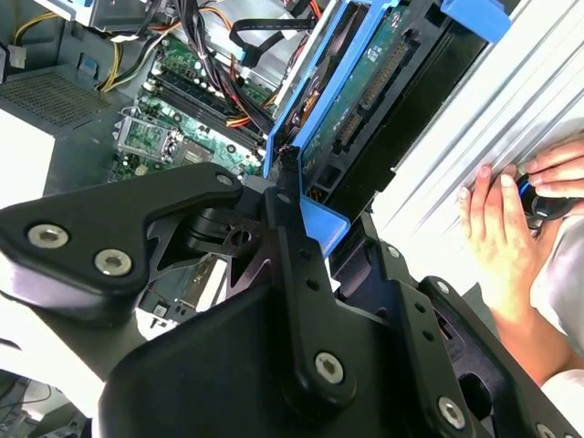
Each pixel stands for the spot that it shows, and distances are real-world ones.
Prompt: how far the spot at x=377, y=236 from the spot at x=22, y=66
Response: roughly 414mm

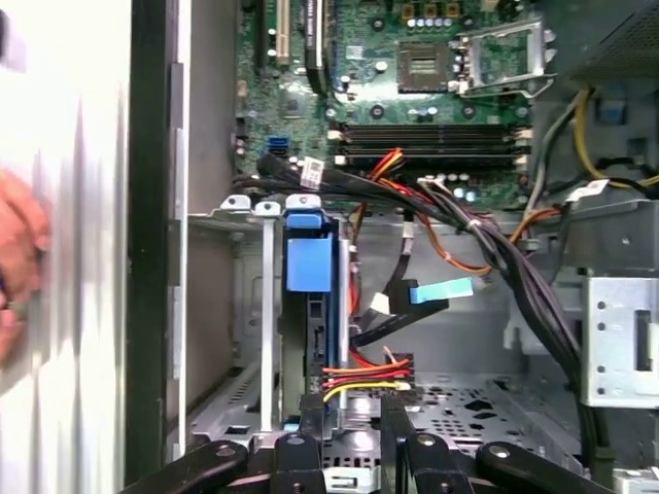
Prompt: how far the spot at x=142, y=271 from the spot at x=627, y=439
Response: roughly 253mm

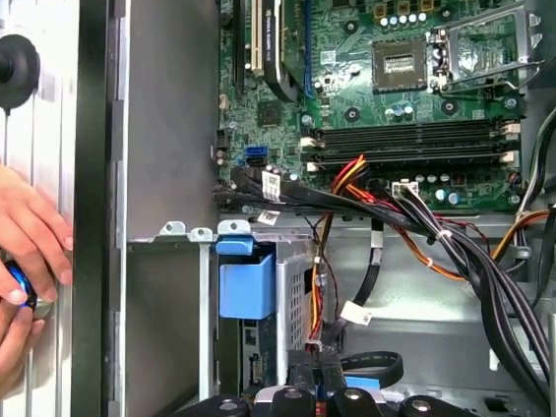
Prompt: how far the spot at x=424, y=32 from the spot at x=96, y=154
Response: roughly 258mm

